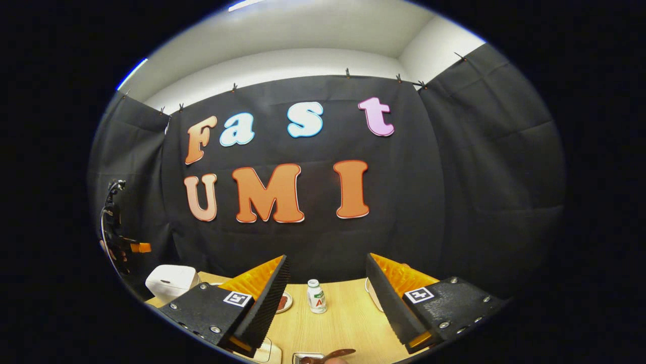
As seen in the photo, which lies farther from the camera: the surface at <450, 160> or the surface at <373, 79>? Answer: surface at <373, 79>
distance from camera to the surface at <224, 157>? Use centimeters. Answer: 77.3
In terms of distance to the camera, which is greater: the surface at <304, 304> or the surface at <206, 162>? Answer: surface at <206, 162>
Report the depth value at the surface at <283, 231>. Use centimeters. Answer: 75.0
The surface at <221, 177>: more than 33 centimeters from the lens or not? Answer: yes
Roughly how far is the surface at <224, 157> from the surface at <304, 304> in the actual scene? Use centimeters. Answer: 91.7
